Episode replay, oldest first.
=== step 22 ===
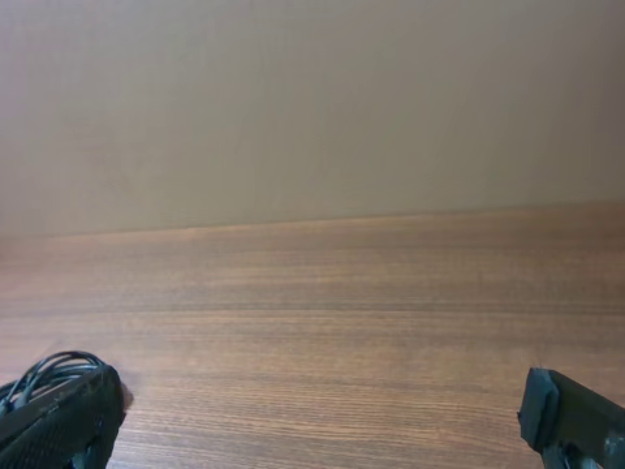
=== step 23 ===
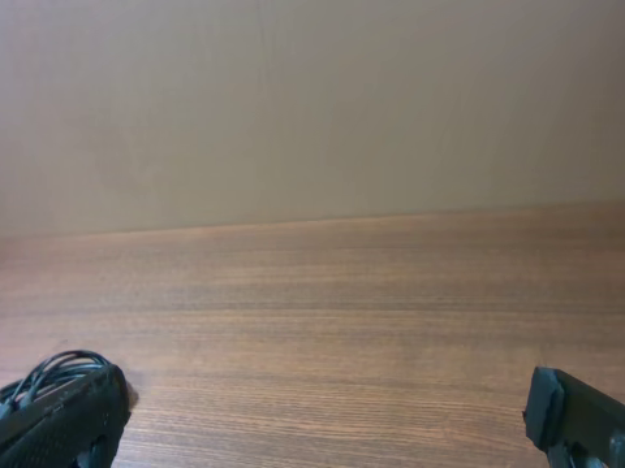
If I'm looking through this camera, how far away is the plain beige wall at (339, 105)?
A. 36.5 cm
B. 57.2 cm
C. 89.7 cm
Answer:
B
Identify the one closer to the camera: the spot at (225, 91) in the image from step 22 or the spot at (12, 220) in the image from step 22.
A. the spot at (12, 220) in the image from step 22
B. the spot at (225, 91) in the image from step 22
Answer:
B
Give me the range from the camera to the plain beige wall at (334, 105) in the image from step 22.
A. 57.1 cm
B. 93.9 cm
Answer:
A
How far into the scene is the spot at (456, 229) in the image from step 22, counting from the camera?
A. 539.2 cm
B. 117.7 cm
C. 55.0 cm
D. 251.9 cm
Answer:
C
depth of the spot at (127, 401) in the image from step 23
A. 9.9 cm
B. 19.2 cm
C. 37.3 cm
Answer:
A
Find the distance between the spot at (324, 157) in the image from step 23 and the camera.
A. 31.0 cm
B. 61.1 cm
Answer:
B
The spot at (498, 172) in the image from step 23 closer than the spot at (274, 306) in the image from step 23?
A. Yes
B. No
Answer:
B
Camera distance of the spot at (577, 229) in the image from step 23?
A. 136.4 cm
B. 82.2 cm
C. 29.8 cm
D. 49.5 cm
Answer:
D
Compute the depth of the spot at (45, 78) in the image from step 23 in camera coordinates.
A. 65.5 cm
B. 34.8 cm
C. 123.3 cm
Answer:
A
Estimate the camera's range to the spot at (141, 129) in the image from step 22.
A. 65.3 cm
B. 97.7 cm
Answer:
A
